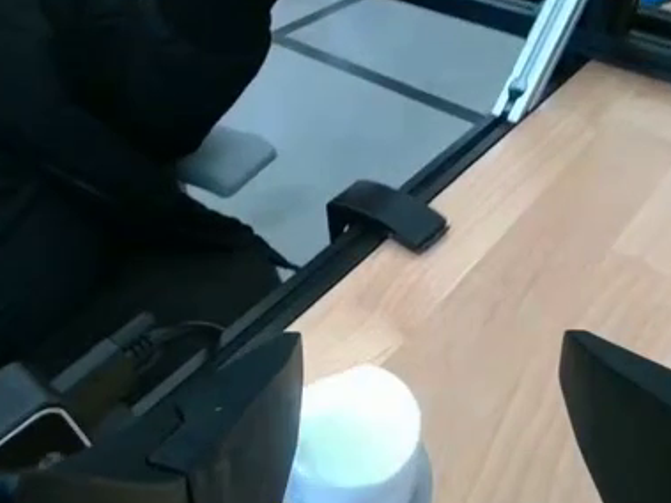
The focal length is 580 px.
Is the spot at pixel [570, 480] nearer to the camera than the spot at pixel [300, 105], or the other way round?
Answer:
the spot at pixel [570, 480]
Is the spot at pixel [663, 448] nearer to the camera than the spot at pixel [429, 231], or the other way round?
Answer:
the spot at pixel [663, 448]
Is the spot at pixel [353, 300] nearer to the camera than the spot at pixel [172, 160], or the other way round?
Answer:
the spot at pixel [353, 300]
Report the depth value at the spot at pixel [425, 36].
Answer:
about 228.2 cm
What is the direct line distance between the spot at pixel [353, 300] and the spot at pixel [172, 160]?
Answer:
about 39.3 cm
